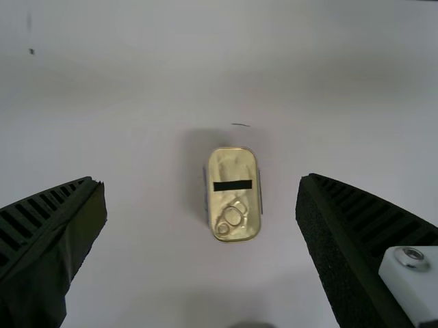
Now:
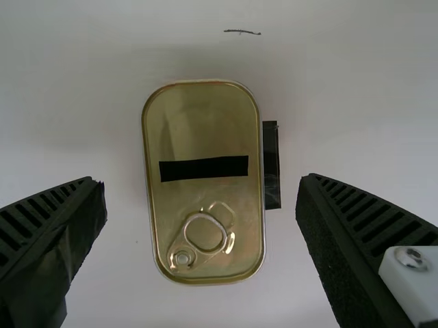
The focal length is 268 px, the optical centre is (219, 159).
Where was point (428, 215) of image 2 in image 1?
hidden
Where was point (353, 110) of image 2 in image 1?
[294, 162]
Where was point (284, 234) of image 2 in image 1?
[265, 228]
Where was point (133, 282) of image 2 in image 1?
[181, 260]
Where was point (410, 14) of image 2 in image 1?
[315, 119]
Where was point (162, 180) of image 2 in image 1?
[216, 188]
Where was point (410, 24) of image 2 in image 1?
[315, 124]
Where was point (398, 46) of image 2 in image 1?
[312, 133]
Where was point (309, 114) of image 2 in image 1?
[274, 164]
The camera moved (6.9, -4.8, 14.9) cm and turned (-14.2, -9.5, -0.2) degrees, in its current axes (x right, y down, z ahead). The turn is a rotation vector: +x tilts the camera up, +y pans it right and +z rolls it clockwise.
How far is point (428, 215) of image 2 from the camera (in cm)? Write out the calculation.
Same point in image 1: hidden, so can't triangulate
Depth by eye: about 18.5 cm
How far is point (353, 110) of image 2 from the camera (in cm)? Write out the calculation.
Same point in image 1: (294, 162)
Lens distortion: small
Corrected for the turn = (294, 162) rotated by (14.2, 9.5, 0.2) degrees = (348, 93)
Disparity in y = 93 - 110 = -17 px
Pixels from centre = 93 - 159 = -66 px
Depth = (focal length * move down - pixels from centre * move ahead) / disparity = (268 * (-4.8) - (-66) * 14.9) / (-17) = (-1286.4 - (-983.4)) / (-17) = -303 / (-17) = 17.8 cm
